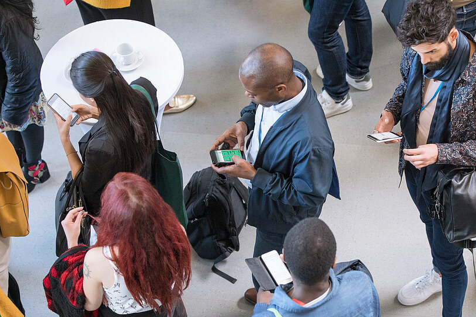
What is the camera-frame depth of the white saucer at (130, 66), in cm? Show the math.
Edge pixels: (111, 59), (143, 56)
True size parallel to the image plane ≈ 18.1 cm
Apparent size = √((143 - 111)² + (59 - 56)²) = 32 px
Focal length ≈ 550 px
Depth = focal length · true size / apparent size = 550 · 18.1 / 32 = 311.1 cm
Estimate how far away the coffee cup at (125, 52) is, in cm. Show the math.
Edge pixels: (126, 42), (126, 65)
True size parallel to the image plane ≈ 12.6 cm
Apparent size = 65 - 42 = 23 px
Depth = focal length · true size / apparent size = 550 · 12.6 / 23 = 301.3 cm
